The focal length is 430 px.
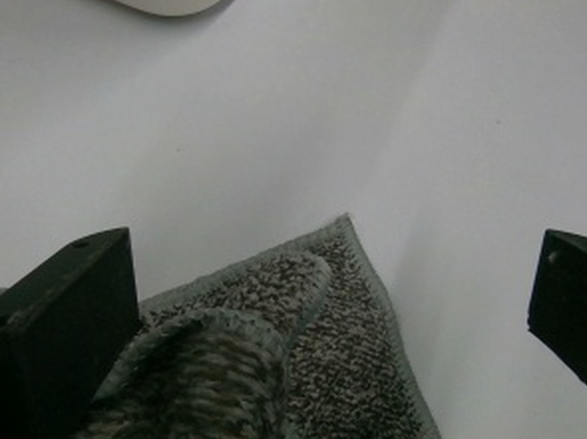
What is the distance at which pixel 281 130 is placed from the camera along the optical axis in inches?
7.00

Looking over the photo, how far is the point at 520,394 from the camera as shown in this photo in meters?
0.140

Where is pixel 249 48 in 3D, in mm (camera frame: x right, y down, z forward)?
(-20, -78, 196)

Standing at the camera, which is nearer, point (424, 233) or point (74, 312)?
point (74, 312)

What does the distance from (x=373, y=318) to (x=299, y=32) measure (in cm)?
13.7

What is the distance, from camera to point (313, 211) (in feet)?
0.534

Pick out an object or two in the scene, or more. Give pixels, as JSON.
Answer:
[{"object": "grey towel", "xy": [291, 374]}]

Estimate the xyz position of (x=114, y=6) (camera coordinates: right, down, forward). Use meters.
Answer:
(-0.084, -0.100, 0.201)

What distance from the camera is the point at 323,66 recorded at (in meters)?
0.194

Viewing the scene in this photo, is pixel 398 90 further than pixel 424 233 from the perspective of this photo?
Yes

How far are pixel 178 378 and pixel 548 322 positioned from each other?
7.3 cm

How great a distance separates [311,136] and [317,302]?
0.329 feet

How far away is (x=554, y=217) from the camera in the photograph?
0.170 metres

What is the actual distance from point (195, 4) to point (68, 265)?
17.1 cm

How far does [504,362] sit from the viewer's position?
0.144 metres

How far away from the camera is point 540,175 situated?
0.178 m

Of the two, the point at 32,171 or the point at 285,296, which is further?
the point at 32,171

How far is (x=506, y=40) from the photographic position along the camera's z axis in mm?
211
